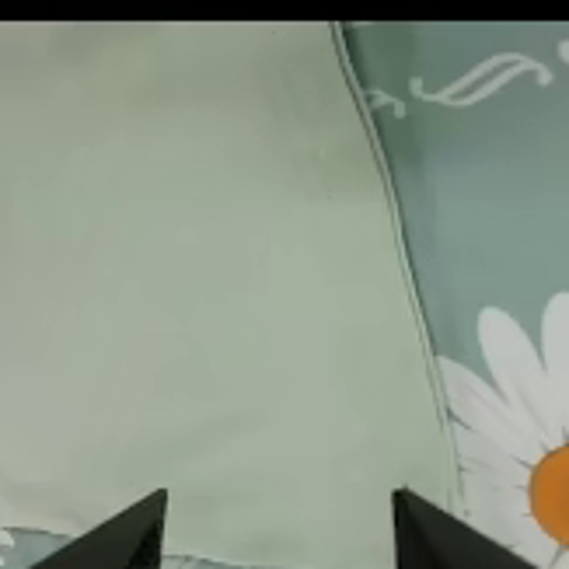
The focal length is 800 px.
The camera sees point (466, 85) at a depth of 197 mm.
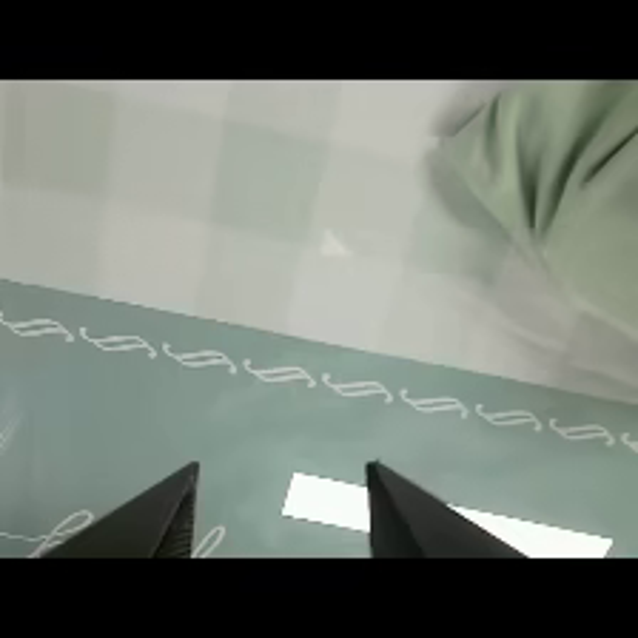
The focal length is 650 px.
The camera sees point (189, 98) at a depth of 240 mm.
